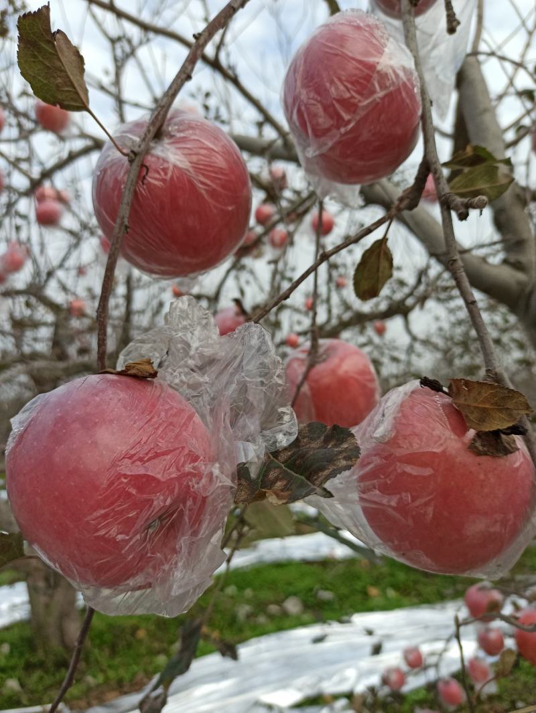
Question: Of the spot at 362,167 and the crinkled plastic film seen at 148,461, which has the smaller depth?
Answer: the crinkled plastic film seen at 148,461

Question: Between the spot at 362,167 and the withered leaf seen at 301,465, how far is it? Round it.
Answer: 8 in

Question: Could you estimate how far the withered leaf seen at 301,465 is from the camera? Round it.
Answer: 16 in

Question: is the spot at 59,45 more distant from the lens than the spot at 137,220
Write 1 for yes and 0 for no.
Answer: 0

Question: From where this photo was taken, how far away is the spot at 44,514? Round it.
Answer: 15 in

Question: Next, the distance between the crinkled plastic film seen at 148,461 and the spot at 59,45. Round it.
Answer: 8 in

